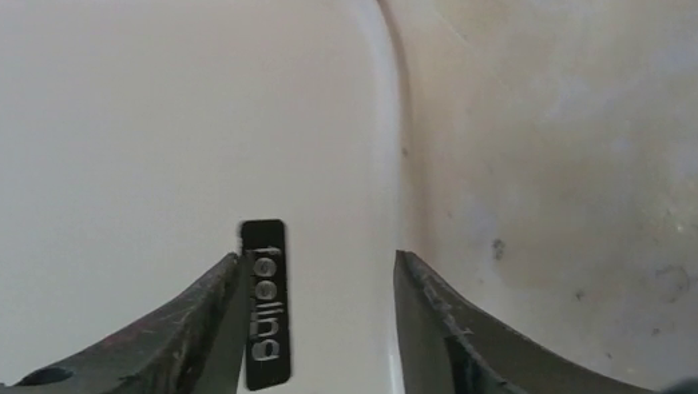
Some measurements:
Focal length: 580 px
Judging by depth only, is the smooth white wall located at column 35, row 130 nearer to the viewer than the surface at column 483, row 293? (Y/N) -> Y
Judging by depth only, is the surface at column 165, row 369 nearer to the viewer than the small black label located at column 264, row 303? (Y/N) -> Y
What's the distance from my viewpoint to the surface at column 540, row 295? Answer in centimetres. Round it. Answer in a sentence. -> The estimated depth of the surface at column 540, row 295 from the camera is 16 centimetres.
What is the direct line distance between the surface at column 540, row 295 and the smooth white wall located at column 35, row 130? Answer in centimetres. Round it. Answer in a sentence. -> The 3D distance between the surface at column 540, row 295 and the smooth white wall located at column 35, row 130 comes to 13 centimetres.
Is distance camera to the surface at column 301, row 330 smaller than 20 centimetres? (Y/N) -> Y
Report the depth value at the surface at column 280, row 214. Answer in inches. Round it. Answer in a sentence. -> Seen from the camera, the surface at column 280, row 214 lies at a depth of 6 inches.
